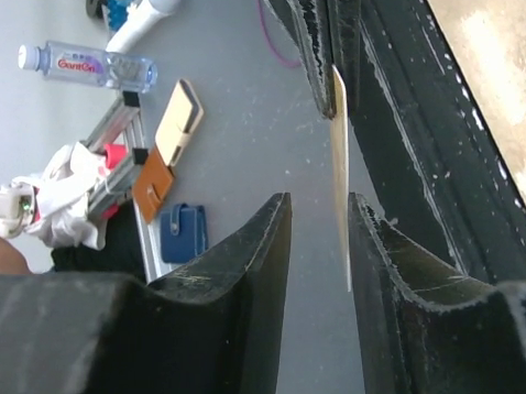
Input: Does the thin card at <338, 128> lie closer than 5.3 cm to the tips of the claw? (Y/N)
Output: Y.
